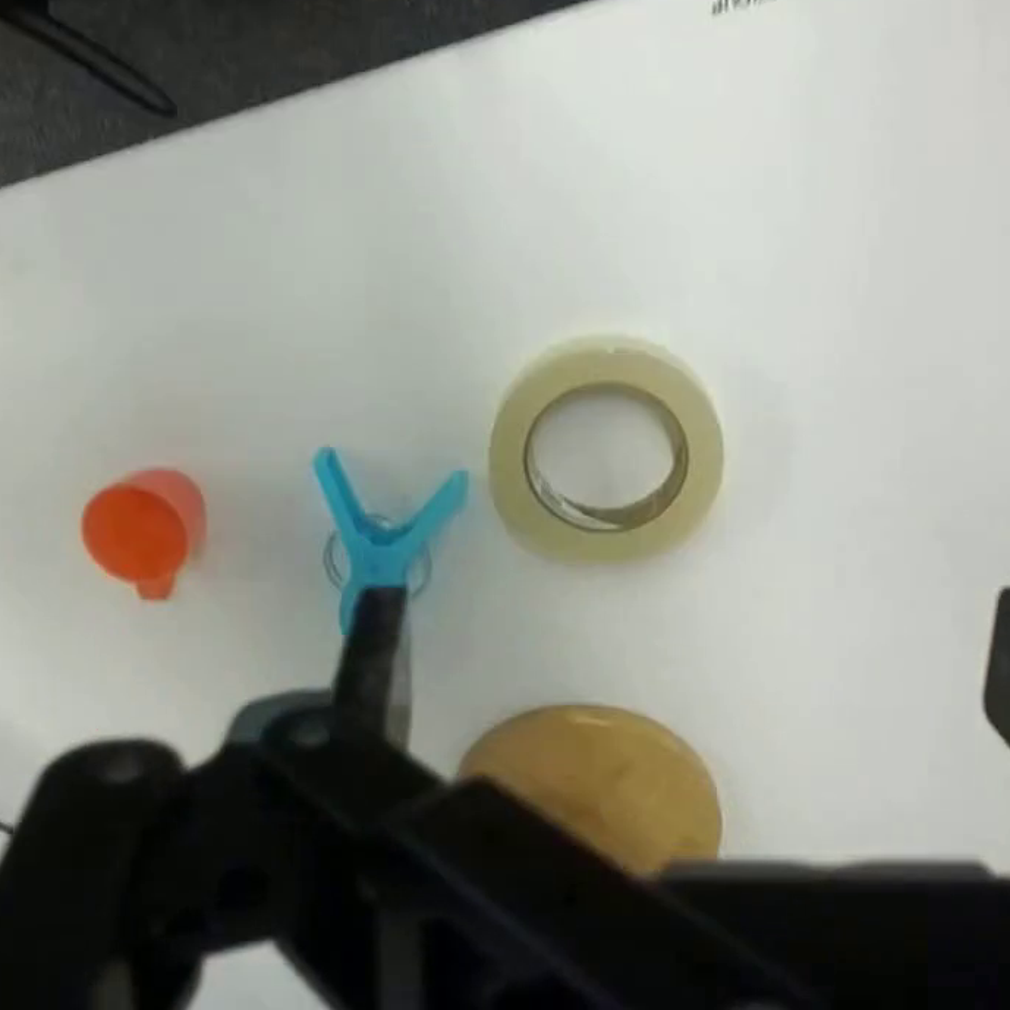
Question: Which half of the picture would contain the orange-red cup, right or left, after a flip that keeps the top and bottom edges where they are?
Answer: right

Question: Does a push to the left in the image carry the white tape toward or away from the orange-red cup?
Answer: toward

